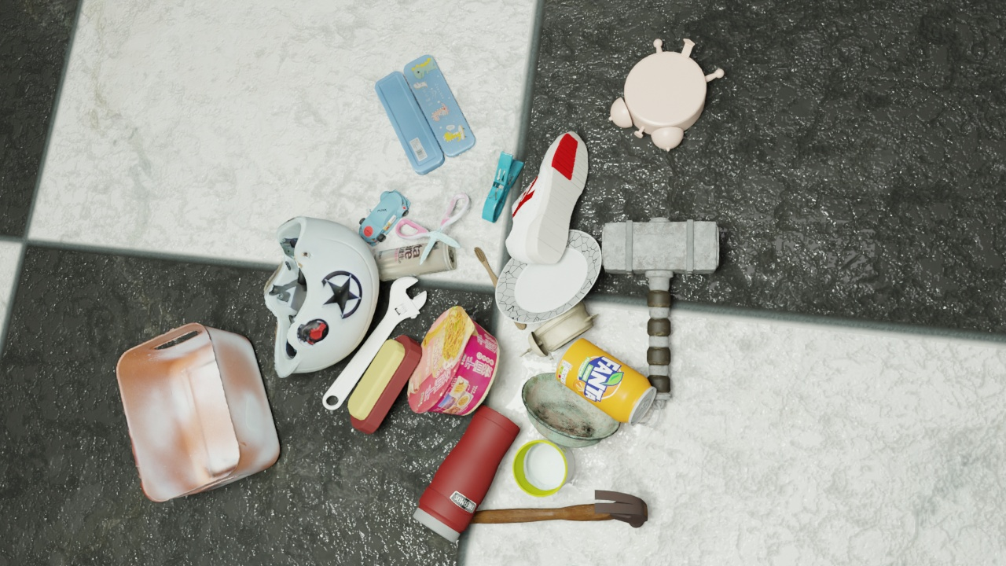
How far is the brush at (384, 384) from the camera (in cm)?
119.9
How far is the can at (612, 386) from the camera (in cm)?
109.9
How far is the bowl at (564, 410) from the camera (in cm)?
110.8
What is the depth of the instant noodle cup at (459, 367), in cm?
114.3
